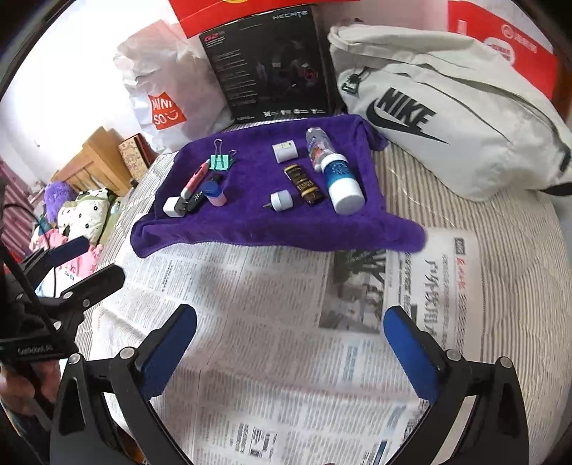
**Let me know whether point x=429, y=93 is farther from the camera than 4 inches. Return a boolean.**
True

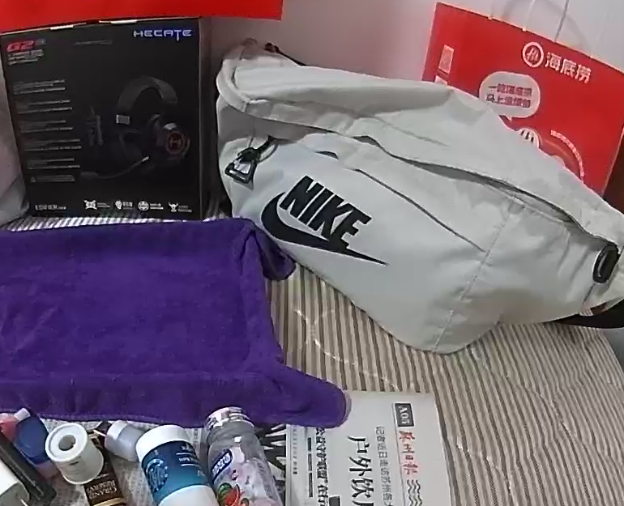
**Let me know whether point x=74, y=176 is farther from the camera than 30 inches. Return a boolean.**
False

